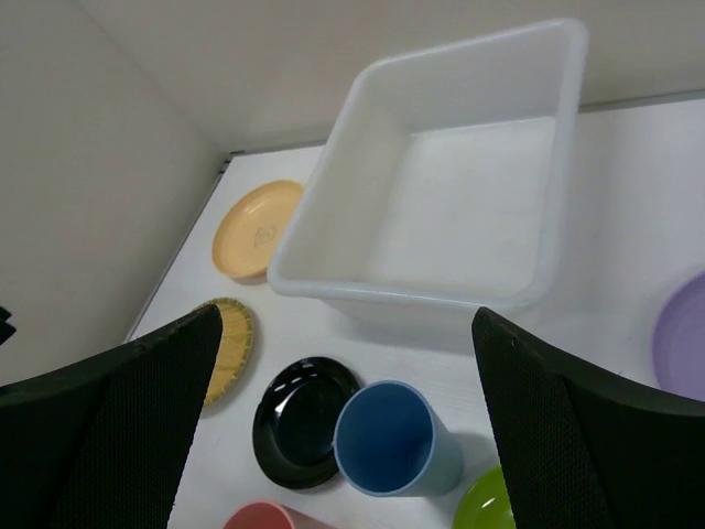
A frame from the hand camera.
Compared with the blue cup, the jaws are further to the left in the image.
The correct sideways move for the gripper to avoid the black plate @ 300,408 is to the right.
